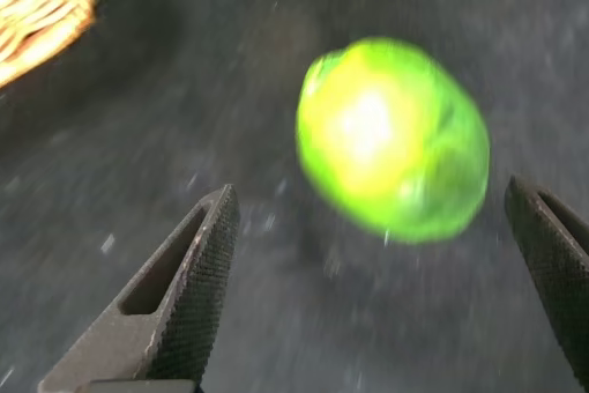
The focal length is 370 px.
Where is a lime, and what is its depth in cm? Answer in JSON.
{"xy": [392, 138], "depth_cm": 11.8}
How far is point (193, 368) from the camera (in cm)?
8.8
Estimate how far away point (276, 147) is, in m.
0.171
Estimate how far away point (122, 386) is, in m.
0.061
